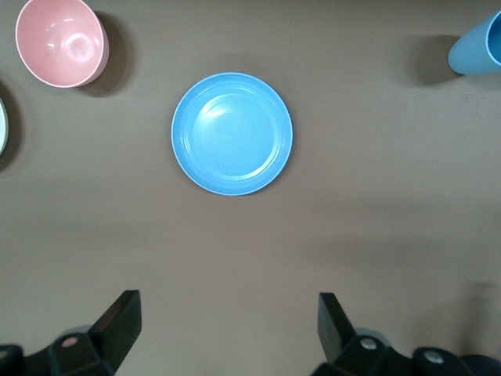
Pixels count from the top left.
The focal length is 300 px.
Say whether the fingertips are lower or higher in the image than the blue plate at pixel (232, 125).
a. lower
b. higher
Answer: a
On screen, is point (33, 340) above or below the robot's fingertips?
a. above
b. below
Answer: b
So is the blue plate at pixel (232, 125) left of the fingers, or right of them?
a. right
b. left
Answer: b
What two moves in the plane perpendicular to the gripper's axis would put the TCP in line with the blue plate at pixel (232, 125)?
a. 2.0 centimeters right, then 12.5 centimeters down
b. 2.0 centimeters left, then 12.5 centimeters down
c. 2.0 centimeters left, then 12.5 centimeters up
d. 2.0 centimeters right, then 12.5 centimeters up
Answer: c
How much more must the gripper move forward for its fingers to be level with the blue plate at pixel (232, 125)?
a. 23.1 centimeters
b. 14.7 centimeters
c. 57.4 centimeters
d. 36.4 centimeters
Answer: d
